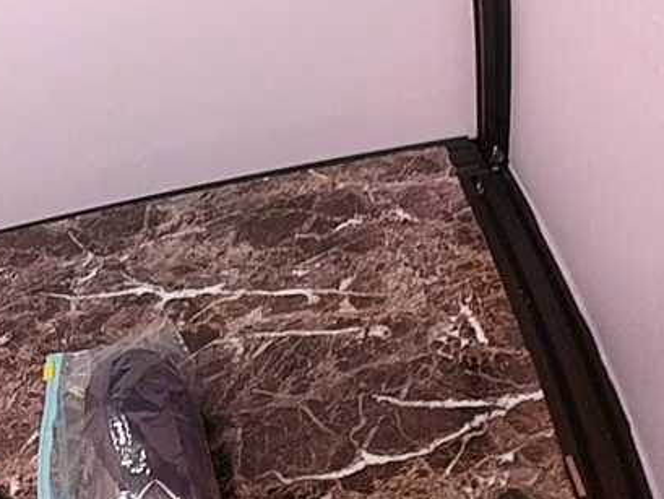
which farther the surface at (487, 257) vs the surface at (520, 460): The surface at (487, 257).
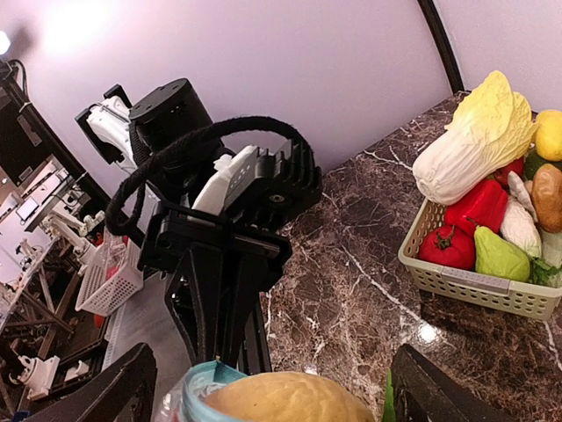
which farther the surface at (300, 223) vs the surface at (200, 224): The surface at (300, 223).
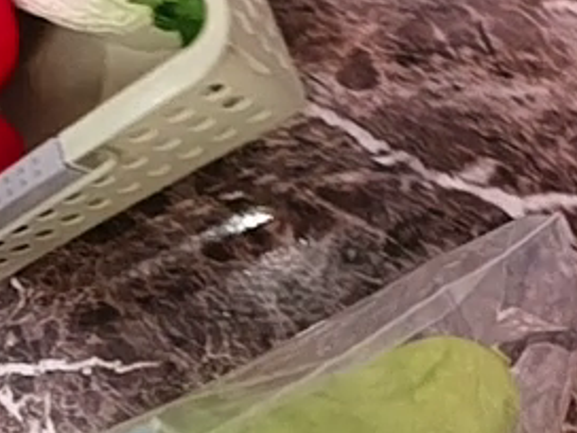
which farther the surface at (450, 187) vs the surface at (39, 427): The surface at (39, 427).
